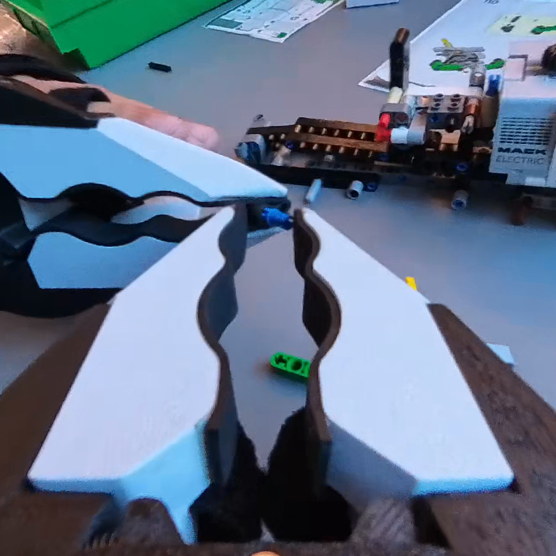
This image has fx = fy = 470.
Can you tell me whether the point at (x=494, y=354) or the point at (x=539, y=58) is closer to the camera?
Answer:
the point at (x=494, y=354)
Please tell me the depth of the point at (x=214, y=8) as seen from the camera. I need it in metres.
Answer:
0.509 m
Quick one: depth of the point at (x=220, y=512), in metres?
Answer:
0.171 m
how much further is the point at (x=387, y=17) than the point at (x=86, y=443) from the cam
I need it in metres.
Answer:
0.342 m
